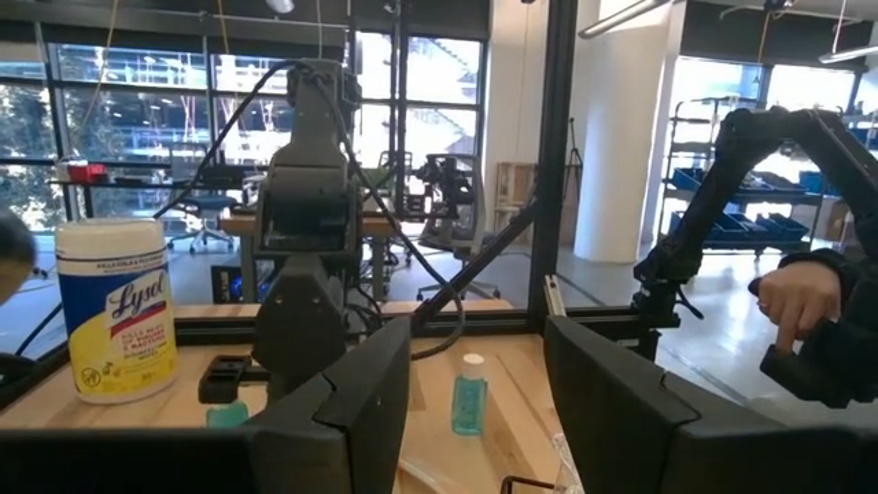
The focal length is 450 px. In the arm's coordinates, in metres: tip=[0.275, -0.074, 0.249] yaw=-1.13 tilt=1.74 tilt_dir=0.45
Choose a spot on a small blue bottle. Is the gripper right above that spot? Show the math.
Small blue bottle: at (471, 383)
Going straight down, the gripper lands: below the image
Gap right in the image ≈ 0.028 m
Gap up in the image ≈ 0.343 m
Image right, in the arm's axes = (cos(yaw), sin(yaw)) = (cos(-1.13), sin(-1.13)) = (0.427, -0.904)
Image up, in the arm's axes = (-sin(yaw), cos(yaw)) = (0.904, 0.427)
Move = gap right × image right + gap up × image up = 0.028 × (0.427, -0.904) + 0.343 × (0.904, 0.427) = (0.322, 0.121) m
Goal = tip + move = (0.275, -0.074) + (0.322, 0.121) = (0.597, 0.047) m
Length of the move = √(0.322² + 0.121²) = 0.344 m
Lined up (within 0.02 m)? 0.344 ≥ 0.02, so no
